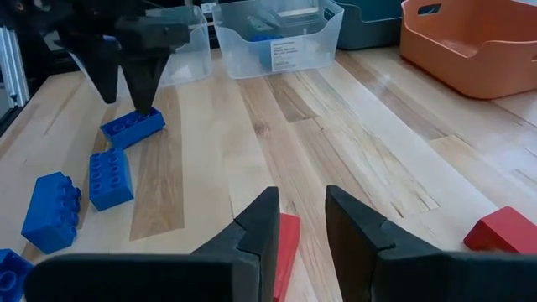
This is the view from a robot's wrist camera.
Q: Would a rightward swipe starting at the blue block seen at (51, 221), as seen by the camera, head toward the small red plastic brick seen at (504, 231)?
A: yes
Q: Would a robot be mistaken if it reported that the blue block seen at (51, 221) appears left of the small red plastic brick seen at (504, 231) in the camera image?
A: no
